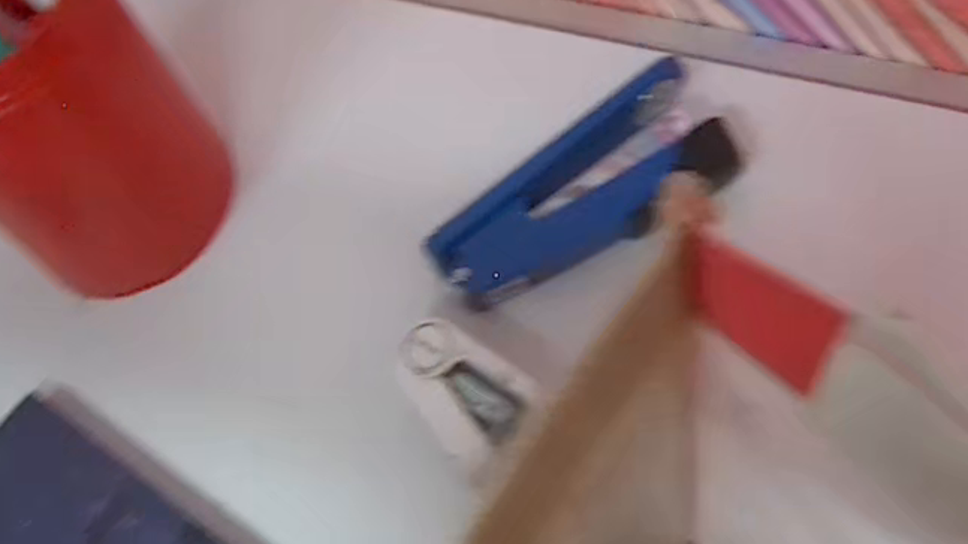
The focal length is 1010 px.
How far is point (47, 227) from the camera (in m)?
0.46
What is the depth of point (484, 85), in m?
0.55
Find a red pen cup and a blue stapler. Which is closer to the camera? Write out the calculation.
Red pen cup: at (72, 138), depth ≈ 43.1 cm
Blue stapler: at (570, 201), depth ≈ 48.3 cm
Depths: 43.1 < 48.3
Closer: red pen cup
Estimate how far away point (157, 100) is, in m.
0.47
